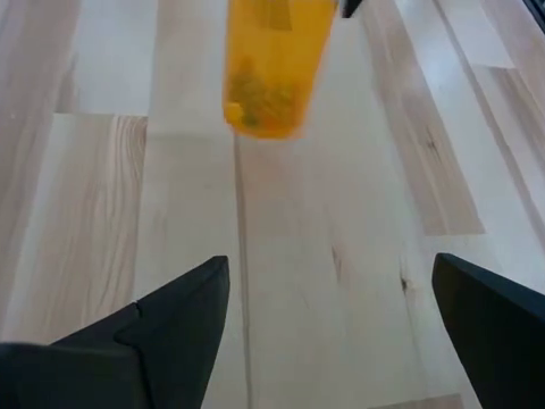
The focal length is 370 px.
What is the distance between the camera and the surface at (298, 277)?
~0.164 m
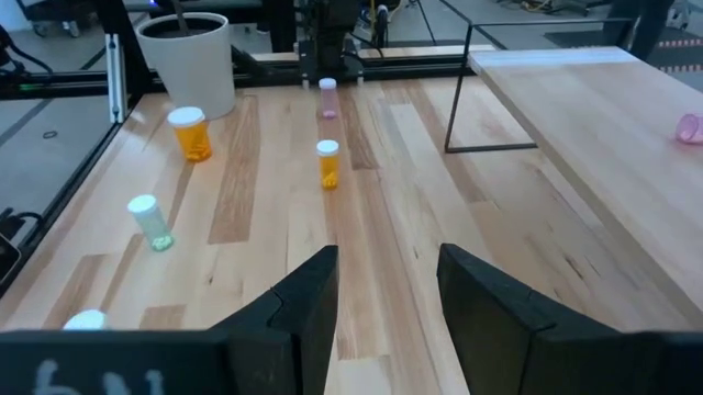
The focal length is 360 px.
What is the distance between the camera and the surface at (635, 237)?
~0.209 m
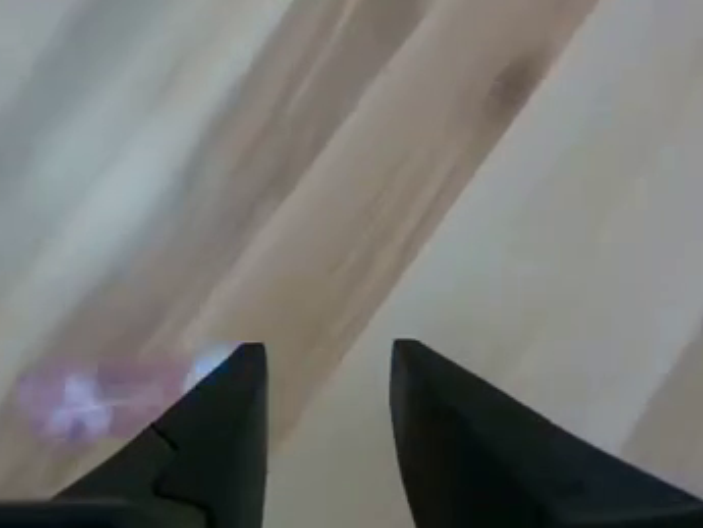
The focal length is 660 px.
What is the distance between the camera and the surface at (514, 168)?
~0.217 m
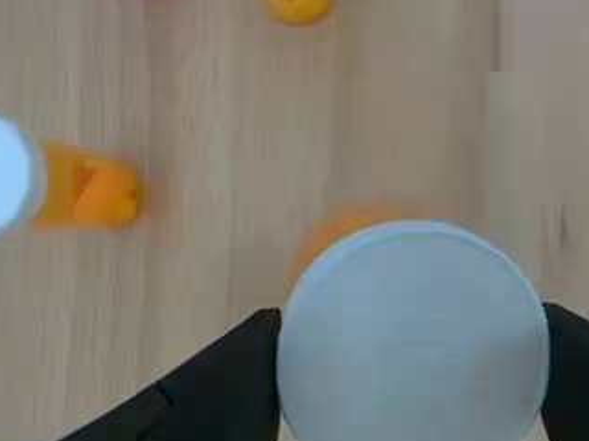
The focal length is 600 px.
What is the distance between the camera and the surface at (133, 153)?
~0.186 m
